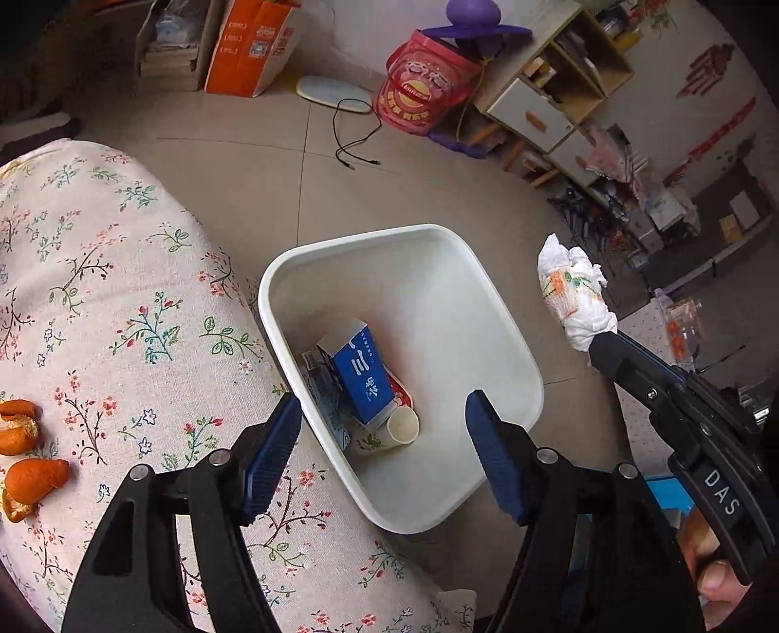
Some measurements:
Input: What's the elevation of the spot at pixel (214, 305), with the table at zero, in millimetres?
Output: 0 millimetres.
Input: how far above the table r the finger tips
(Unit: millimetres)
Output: 62 millimetres.
